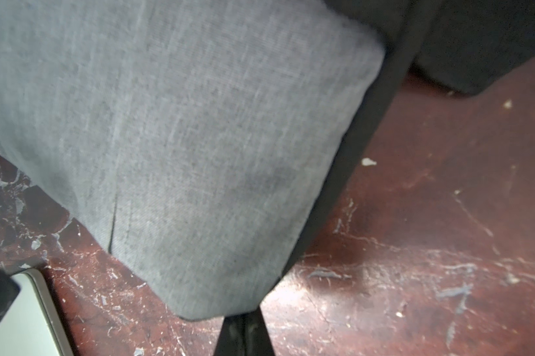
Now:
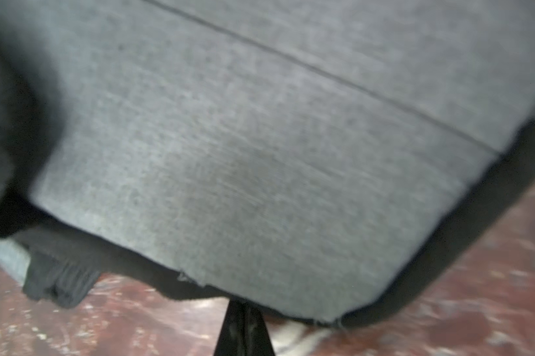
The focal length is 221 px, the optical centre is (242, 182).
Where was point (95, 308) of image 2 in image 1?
hidden
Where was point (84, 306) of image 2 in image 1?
hidden
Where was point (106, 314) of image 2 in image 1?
hidden
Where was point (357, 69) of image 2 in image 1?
out of view
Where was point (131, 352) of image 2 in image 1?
out of view
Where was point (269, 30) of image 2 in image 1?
out of view
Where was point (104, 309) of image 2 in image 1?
hidden
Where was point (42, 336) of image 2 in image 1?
out of view
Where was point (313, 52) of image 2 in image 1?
out of view
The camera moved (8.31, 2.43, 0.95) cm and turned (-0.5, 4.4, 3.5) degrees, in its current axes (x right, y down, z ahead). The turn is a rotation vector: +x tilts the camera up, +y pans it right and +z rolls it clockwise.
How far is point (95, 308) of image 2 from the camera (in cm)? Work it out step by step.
Same point in image 1: hidden, so can't triangulate
Depth by eye ~ 12.0 cm
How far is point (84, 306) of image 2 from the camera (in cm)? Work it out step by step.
Same point in image 1: hidden, so can't triangulate
Depth by eye ~ 12.2 cm
